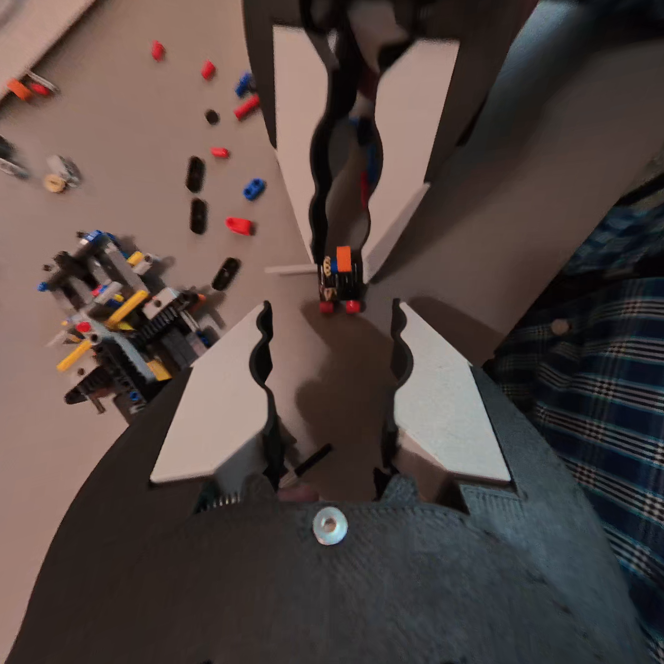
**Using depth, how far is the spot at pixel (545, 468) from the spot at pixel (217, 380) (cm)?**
9

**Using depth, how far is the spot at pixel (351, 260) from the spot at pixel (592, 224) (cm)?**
14

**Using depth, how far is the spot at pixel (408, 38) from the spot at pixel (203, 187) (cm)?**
14

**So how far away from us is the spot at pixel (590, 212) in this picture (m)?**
0.16

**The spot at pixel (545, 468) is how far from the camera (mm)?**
62

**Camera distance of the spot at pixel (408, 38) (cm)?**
11

